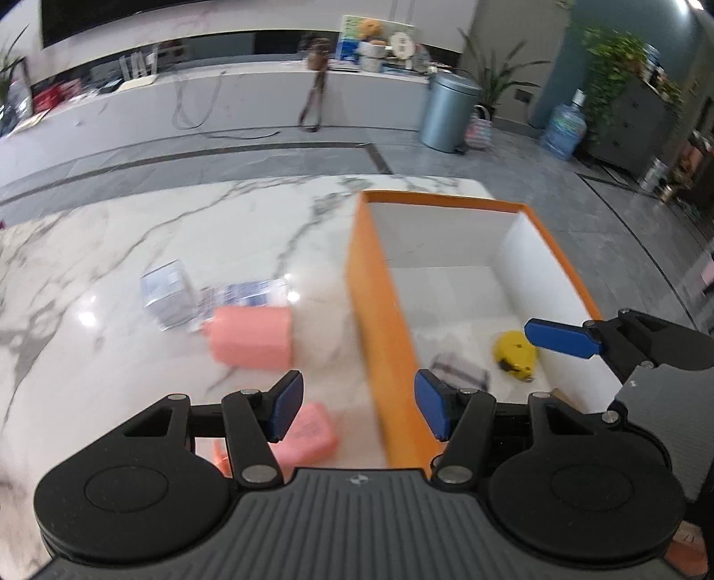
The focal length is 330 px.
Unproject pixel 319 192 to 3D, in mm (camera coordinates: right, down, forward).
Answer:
(-61, -163, 500)

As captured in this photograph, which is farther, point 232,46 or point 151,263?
point 232,46

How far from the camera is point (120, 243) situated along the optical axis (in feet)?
1.24

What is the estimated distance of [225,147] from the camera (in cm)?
132.7

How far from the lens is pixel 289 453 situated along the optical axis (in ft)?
0.77

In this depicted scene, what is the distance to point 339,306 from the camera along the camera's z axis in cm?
37.3

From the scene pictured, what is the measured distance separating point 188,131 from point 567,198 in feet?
6.87

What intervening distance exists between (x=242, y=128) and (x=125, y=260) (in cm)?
136.5

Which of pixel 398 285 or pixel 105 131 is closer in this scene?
pixel 398 285

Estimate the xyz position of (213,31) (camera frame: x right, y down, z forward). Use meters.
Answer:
(-0.733, -1.353, 1.165)

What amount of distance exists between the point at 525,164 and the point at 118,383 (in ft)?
7.11

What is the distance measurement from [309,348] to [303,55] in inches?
69.95

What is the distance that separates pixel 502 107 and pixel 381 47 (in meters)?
1.11

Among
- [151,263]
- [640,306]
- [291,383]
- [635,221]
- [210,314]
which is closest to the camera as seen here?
[291,383]

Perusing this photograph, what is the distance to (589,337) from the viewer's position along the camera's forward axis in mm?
152

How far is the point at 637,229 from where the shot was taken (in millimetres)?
1672

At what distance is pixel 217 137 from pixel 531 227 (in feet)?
4.99

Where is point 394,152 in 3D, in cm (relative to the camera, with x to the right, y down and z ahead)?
(17.6, -70.0, 149.6)

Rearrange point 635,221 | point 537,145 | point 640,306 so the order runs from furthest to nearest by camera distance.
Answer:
1. point 537,145
2. point 635,221
3. point 640,306

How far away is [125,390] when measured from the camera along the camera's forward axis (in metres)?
0.27

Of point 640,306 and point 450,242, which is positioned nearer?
point 450,242

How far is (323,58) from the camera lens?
129.3 centimetres

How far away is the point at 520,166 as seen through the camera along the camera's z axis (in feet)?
5.65
